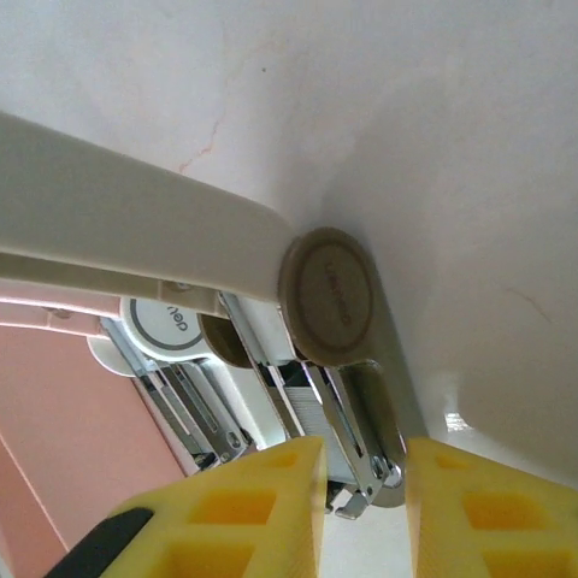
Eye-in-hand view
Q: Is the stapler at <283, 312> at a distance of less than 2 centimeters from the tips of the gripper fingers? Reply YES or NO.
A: NO
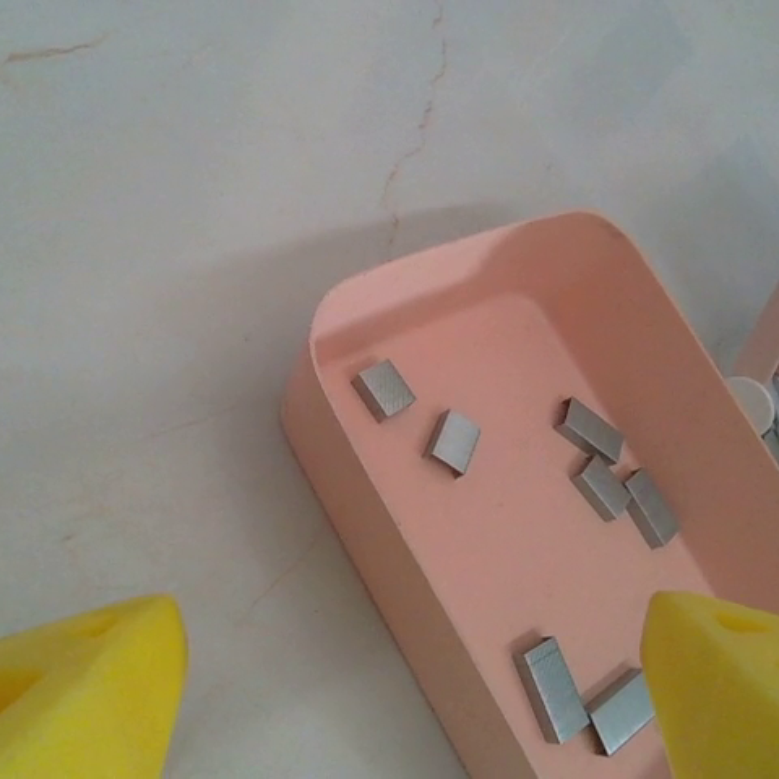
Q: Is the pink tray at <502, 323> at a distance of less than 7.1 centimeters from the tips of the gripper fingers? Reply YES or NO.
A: NO
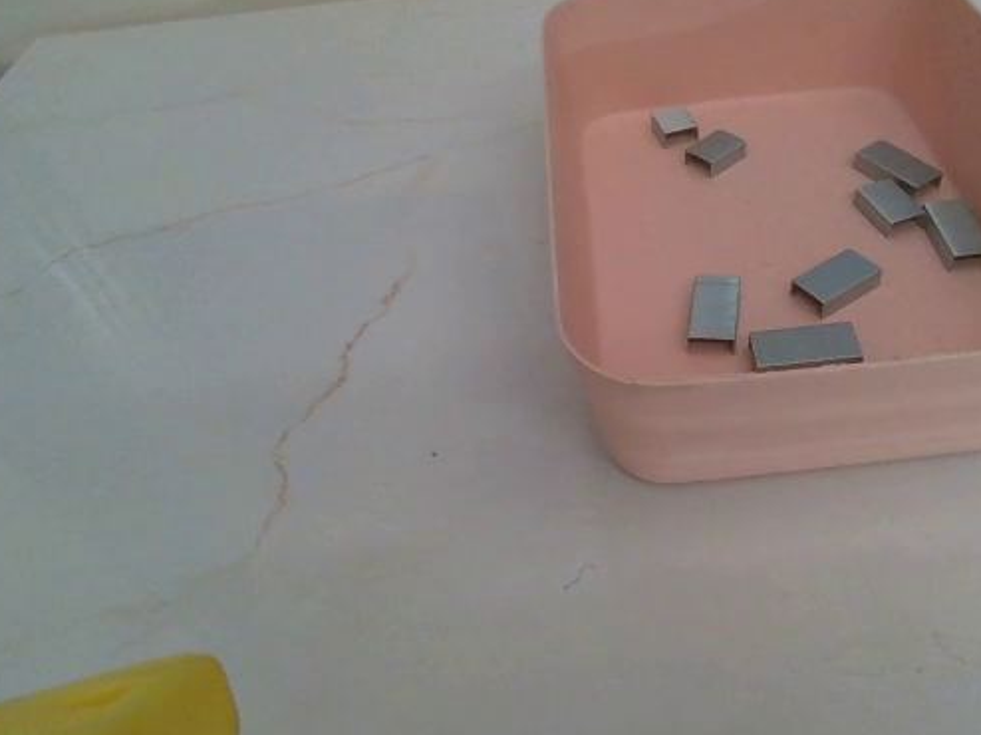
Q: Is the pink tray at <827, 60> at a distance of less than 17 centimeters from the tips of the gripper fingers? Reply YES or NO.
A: NO
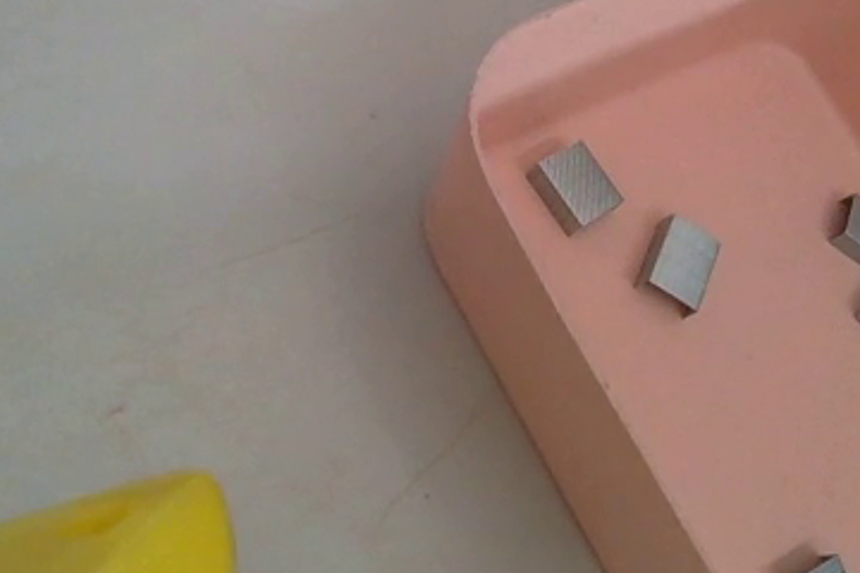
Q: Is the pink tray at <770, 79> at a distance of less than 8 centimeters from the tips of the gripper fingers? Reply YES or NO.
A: NO
